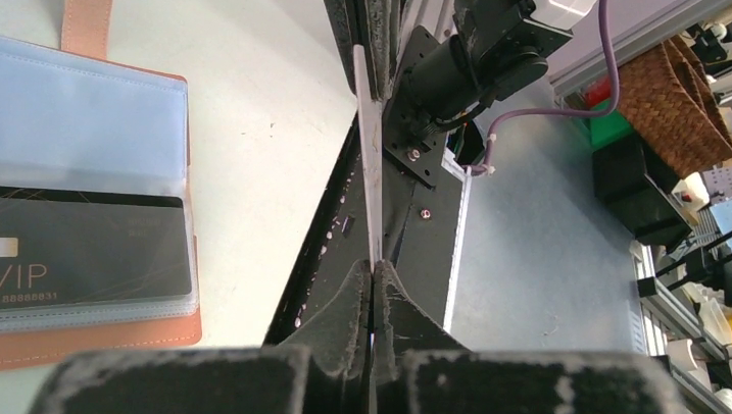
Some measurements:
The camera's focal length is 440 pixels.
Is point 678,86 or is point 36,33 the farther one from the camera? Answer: Point 678,86, it's more distant.
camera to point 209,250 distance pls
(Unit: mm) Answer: Roughly 251mm from the viewpoint.
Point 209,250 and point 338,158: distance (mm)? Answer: Somewhere around 131mm.
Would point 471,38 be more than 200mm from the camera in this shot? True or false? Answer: true
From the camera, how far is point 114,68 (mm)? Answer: Point 114,68 sits about 235mm away.
